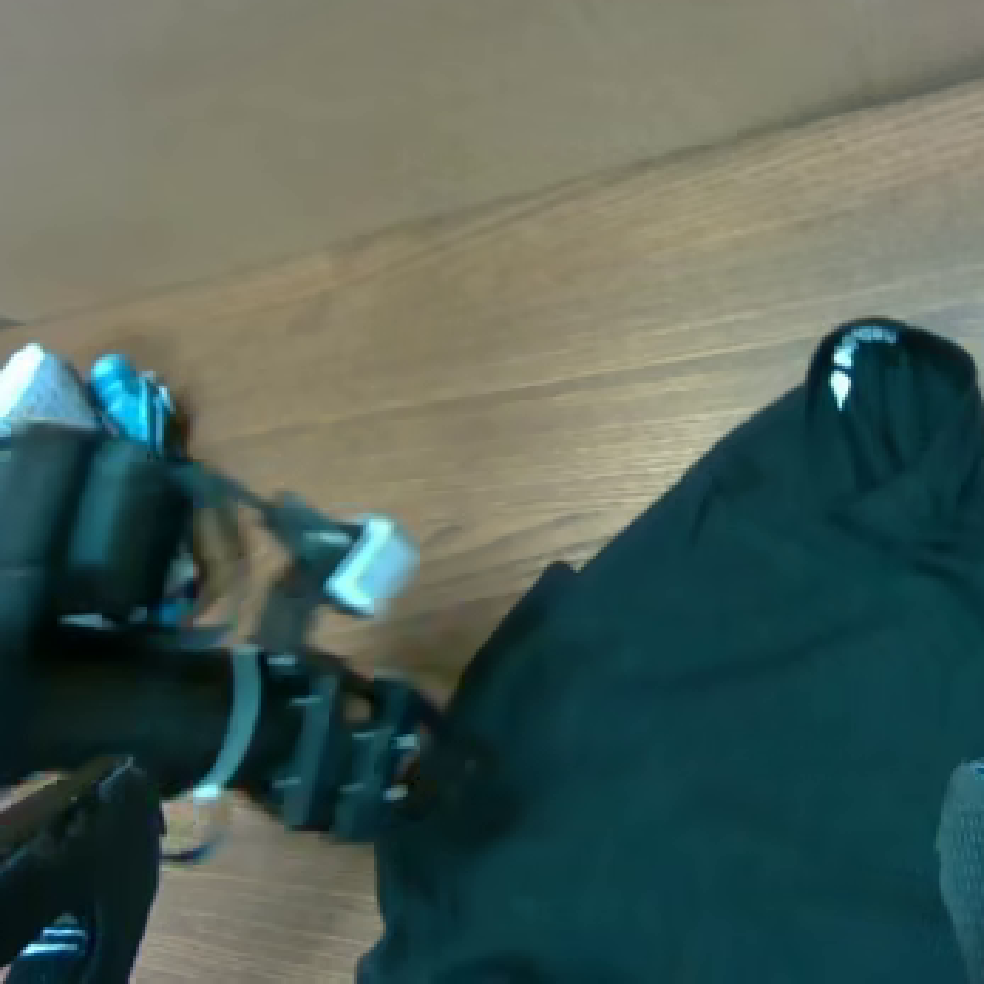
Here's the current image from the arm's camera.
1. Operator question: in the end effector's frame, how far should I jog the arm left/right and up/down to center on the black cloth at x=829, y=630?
right 13.9 centimetres; down 19.4 centimetres
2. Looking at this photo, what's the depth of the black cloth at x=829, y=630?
46.2 centimetres
